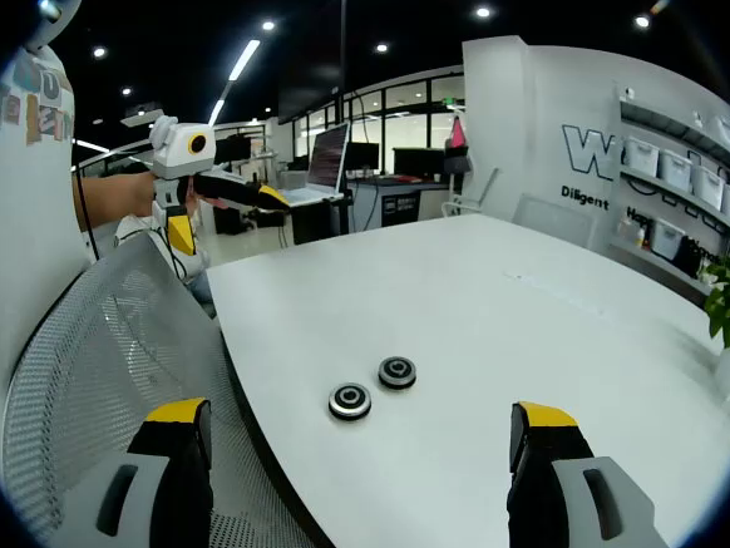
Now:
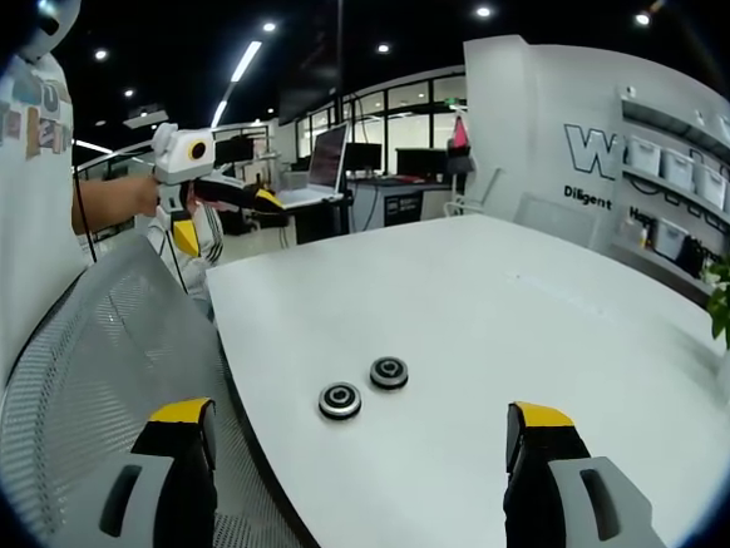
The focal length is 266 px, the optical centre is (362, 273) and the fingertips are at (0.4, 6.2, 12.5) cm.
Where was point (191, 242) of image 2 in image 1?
[186, 240]
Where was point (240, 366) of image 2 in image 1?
[244, 367]
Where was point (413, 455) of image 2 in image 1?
[423, 455]
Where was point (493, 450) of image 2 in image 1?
[496, 450]
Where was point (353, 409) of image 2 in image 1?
[363, 410]
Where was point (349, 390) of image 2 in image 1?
[359, 391]
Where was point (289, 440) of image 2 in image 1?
[298, 441]
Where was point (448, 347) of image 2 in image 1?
[453, 347]
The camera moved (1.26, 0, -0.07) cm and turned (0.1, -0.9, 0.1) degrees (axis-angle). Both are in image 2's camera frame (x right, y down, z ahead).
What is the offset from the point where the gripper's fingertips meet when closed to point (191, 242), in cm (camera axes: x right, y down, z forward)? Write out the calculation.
Match in image 1: (186, 240)
Lens distortion: too large to triangulate
Depth by eye ≈ 24.4 cm
Right of the camera ≈ -18.5 cm
Down from the camera ≈ -3.3 cm
From the fingertips = (right, down, depth) − fingertips = (-18.5, -3.3, 24.4) − (0.4, 6.2, 12.5) = (-18.9, -9.5, 11.9) cm
Would closing now pinch that exact spot? no
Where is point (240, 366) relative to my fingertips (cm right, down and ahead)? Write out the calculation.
Match in image 1: (244, 367)
Lens distortion: too large to triangulate
Depth by eye ≈ 29.4 cm
Right of the camera ≈ -15.3 cm
Down from the camera ≈ 11.8 cm
From the fingertips = (right, down, depth) − fingertips = (-15.3, 11.8, 29.4) − (0.4, 6.2, 12.5) = (-15.7, 5.6, 16.9) cm
Would closing now pinch that exact spot? no
